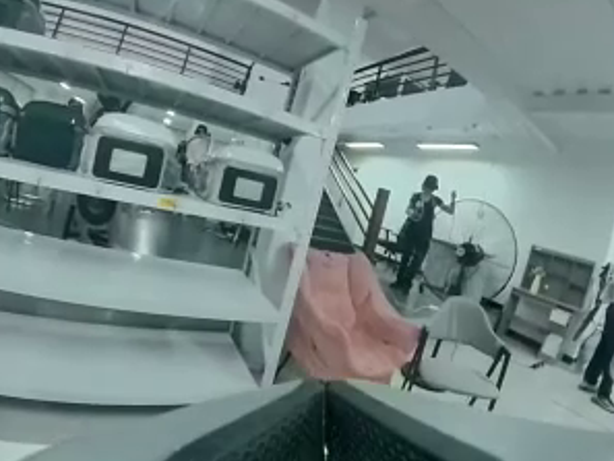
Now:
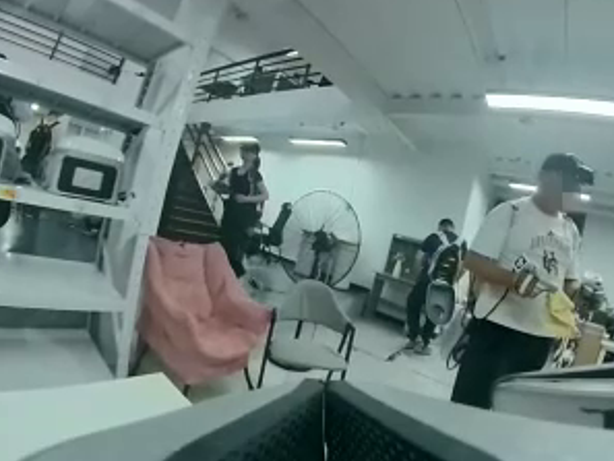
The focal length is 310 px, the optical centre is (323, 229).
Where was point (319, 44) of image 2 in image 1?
[455, 43]
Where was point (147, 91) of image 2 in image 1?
[294, 100]
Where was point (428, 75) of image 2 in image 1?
[574, 70]
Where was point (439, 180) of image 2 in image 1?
[582, 186]
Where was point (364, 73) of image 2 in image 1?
[505, 71]
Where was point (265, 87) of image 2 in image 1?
[391, 92]
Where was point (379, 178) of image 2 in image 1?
[514, 184]
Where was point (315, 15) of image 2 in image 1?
[450, 13]
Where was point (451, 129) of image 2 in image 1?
[596, 128]
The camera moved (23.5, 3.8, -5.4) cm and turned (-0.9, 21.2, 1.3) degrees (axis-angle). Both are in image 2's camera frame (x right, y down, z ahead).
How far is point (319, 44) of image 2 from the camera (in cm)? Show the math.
Match in image 1: (455, 43)
Lens distortion: too large to triangulate
Estimated depth ≈ 262.0 cm
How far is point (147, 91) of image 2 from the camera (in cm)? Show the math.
Match in image 1: (294, 100)
Lens distortion: too large to triangulate
Estimated depth ≈ 162.9 cm
